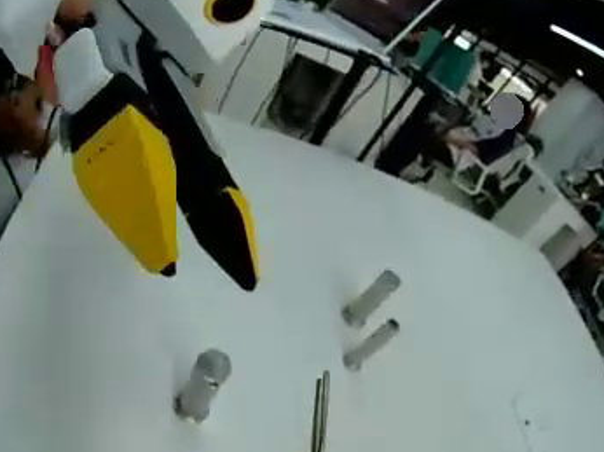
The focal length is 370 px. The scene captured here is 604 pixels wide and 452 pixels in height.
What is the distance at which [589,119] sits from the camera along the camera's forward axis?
13.829 feet

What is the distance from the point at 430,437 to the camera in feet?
0.927

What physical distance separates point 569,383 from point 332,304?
20.72 inches

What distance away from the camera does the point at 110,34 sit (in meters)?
0.115

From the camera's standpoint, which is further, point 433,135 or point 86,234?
point 433,135

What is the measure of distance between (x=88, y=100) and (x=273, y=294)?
10.11 inches

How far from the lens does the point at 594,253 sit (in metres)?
3.070

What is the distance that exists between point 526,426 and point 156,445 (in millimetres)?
436

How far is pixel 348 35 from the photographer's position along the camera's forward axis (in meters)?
0.654

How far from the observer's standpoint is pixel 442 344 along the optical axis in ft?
1.282

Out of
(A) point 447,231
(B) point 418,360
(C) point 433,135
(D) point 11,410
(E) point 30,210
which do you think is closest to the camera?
(D) point 11,410

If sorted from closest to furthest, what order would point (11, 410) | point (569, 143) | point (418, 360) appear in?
point (11, 410) → point (418, 360) → point (569, 143)

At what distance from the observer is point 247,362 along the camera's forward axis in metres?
0.263

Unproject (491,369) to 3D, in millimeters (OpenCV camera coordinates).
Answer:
(248, 174, 406)

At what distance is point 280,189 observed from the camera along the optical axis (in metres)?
0.465

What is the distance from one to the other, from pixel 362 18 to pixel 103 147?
75.4cm

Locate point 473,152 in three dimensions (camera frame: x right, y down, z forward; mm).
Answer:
(1135, -536, 2262)

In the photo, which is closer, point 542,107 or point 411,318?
point 411,318

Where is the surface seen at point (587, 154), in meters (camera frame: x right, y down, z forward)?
(4.213, -1.343, 4.262)

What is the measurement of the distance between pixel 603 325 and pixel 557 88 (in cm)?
374.6

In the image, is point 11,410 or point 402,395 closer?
point 11,410

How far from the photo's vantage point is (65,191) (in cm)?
30.3

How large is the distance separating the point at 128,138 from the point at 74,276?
0.677 feet
